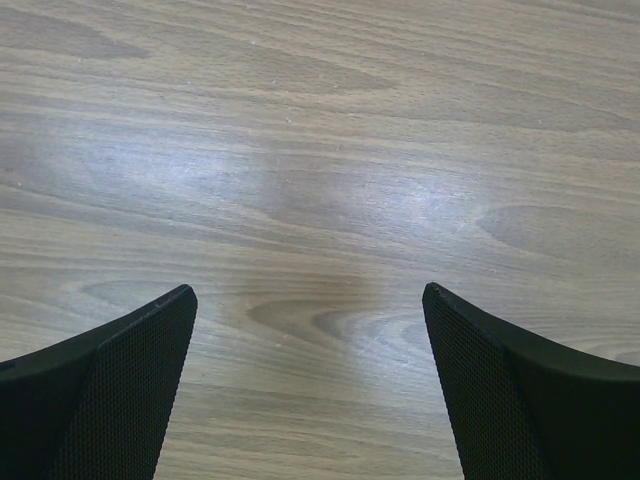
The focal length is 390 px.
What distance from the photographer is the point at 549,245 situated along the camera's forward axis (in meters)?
0.223

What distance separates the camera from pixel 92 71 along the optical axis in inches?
8.15

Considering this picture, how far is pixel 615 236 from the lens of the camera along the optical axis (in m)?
0.225

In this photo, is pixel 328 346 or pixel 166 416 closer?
pixel 166 416

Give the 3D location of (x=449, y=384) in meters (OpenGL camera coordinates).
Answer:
(0.039, -0.044, -0.121)

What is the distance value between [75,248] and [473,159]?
0.224m

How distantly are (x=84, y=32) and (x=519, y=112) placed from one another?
24.1cm

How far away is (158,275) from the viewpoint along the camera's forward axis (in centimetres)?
21.2

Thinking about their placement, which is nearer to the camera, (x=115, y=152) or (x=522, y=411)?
(x=522, y=411)

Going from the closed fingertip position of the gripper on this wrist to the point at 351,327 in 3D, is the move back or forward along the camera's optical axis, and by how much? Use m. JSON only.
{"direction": "forward", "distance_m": 0.070}

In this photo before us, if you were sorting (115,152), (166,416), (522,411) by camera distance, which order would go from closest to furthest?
(522,411) < (166,416) < (115,152)

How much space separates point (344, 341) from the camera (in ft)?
0.719

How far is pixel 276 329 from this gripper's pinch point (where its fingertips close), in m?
0.076

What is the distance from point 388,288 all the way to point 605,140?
0.497 feet

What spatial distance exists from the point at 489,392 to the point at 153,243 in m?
0.181

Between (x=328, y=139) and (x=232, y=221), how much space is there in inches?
2.71

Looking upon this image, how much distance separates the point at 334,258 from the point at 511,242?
0.333 feet

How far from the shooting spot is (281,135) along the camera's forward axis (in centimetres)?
21.3

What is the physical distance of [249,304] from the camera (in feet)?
0.708

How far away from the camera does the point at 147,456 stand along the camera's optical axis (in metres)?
0.109

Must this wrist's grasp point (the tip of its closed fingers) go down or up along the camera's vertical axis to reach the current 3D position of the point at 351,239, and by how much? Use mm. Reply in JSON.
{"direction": "up", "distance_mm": 21}

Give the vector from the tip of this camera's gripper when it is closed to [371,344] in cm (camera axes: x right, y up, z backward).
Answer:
(3.3, -3.8, -7.1)

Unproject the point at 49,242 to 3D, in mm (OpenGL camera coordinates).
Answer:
(-147, 0, -209)

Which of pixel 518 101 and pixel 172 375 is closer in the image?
pixel 172 375

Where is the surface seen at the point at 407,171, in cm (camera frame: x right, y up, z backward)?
(4.7, 3.9, -21.7)

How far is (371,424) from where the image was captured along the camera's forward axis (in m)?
0.222

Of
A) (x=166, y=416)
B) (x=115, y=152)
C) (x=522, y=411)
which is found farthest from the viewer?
(x=115, y=152)
